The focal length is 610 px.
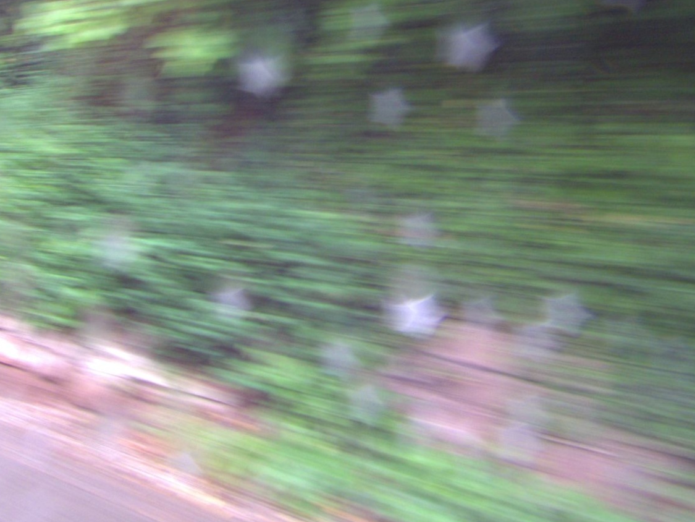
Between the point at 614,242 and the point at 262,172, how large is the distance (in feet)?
7.55

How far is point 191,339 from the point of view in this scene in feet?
12.6

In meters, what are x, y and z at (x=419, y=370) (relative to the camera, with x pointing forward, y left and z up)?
(3.94, -0.43, -0.66)

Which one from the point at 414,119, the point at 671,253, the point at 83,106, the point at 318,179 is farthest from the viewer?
the point at 83,106

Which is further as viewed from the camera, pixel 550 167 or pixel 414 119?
pixel 414 119

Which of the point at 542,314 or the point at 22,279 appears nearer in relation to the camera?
the point at 542,314

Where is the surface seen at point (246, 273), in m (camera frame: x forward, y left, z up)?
(4.34, 0.73, -0.09)

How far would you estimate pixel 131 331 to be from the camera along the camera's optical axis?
4.13 meters

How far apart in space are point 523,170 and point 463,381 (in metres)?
1.24

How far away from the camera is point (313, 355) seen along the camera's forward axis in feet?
12.1

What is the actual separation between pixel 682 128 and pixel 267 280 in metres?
2.45

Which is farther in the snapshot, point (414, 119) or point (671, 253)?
point (414, 119)

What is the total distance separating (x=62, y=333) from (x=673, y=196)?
156 inches

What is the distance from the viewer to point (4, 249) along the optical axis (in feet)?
14.2

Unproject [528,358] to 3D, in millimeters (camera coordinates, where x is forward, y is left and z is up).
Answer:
(3668, -1011, -533)

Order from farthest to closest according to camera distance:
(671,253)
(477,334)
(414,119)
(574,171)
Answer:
(414,119) → (477,334) → (574,171) → (671,253)

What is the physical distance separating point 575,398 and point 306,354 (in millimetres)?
1501

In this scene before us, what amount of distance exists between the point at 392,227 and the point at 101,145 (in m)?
2.36

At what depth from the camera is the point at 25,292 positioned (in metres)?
4.42

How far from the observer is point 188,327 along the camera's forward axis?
3917 mm

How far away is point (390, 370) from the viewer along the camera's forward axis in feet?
12.6

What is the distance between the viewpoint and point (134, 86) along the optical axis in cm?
510

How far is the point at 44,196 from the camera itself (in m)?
4.07
